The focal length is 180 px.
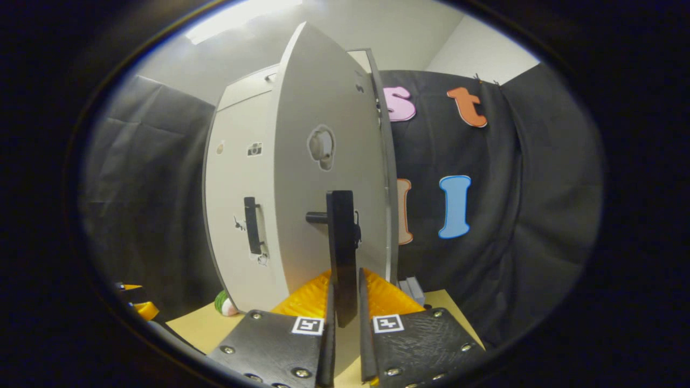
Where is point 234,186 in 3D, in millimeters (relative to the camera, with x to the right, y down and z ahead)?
(-286, -35, 376)

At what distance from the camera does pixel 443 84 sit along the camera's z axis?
602mm

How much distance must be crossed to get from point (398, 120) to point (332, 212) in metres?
0.729

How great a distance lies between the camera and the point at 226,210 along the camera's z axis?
15.04 inches

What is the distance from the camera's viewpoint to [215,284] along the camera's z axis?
65.7 cm

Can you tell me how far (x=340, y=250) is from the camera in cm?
12.1

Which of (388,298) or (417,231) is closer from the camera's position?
(388,298)

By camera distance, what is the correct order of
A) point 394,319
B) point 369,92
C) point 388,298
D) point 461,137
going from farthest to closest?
1. point 461,137
2. point 369,92
3. point 388,298
4. point 394,319

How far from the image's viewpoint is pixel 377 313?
0.253 ft

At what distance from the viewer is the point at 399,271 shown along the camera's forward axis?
738 mm

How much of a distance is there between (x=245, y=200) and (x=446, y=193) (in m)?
0.721

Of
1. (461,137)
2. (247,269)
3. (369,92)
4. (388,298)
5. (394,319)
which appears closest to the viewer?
(394,319)

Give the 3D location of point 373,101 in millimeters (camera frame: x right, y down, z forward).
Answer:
(60, -244, 325)

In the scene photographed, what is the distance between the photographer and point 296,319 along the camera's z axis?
0.212 ft

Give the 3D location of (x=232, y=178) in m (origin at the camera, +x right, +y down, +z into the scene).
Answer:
(-0.296, -0.059, 0.377)

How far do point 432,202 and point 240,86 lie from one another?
0.888 m

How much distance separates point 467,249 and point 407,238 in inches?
13.14

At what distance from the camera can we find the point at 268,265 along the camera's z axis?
37.2cm

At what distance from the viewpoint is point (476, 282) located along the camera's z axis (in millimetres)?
686

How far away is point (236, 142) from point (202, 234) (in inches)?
26.31

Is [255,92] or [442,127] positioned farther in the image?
[442,127]

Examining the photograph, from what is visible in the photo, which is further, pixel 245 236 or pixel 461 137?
pixel 461 137

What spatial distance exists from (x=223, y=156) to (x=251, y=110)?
16.6 centimetres
